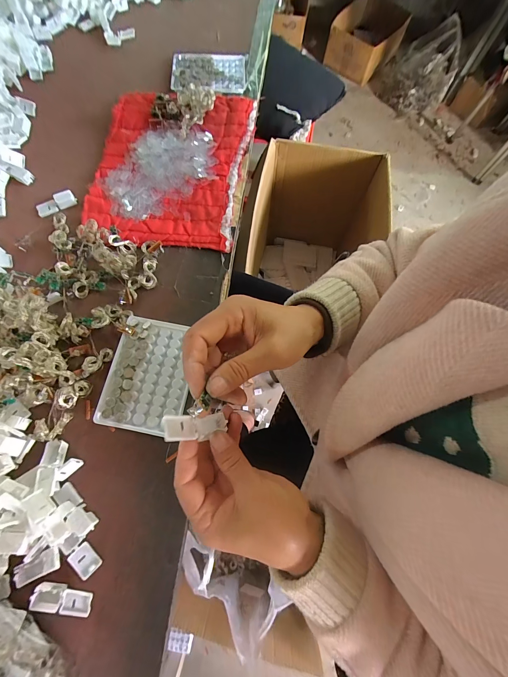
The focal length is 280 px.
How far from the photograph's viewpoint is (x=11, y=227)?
409 mm

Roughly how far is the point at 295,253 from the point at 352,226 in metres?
0.22

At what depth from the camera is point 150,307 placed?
373 millimetres

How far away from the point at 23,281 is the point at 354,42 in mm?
2076

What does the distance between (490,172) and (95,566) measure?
197.2 centimetres

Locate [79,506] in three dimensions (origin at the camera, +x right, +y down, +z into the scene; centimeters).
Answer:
(-18.5, 17.9, 30.2)

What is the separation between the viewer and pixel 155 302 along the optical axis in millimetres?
376

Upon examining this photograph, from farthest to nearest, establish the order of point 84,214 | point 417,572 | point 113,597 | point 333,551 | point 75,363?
point 84,214
point 75,363
point 113,597
point 333,551
point 417,572

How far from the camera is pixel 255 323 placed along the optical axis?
22.3 cm

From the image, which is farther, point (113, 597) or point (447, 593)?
point (113, 597)

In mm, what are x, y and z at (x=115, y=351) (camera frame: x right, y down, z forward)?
(-171, 16, 352)

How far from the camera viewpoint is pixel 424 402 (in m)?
0.19

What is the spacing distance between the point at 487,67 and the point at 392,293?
199.3 cm

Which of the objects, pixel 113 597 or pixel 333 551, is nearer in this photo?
pixel 333 551

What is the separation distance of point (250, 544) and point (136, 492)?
161 millimetres

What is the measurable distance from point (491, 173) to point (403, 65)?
70.4 cm

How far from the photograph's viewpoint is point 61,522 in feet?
0.92

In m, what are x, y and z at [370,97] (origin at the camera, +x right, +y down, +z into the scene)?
(0.656, -1.358, 1.600)

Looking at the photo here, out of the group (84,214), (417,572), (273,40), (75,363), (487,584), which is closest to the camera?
(487,584)

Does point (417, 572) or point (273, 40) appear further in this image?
point (273, 40)

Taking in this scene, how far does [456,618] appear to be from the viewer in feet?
0.55

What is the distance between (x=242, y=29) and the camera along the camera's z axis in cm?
65.1

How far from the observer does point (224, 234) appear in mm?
408
